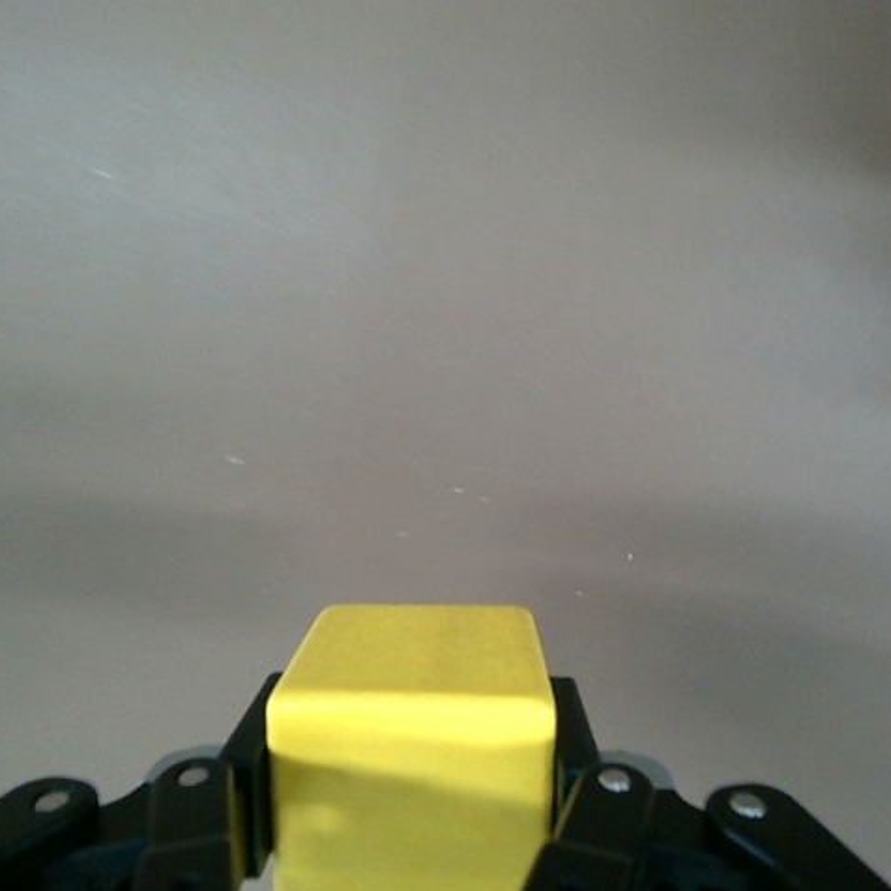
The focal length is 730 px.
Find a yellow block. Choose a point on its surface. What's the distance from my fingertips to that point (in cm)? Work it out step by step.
Where the fingertips would meet: pixel (426, 715), depth: about 16.4 cm
Yellow block: pixel (414, 715), depth: about 12.6 cm
Ahead = object depth - fingertip depth = 12.6 - 16.4 = -3.8 cm
Right of the fingertips: about 0.0 cm
Down from the fingertips: about -1.4 cm
Total distance = sqrt(ahead^2 + right^2 + down^2) = sqrt((-3.8)^2 + 0.0^2 + (-1.4)^2) = 4.0 cm
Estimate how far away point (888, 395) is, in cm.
34.4
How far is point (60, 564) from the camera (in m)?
0.364
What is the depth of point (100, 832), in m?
0.109
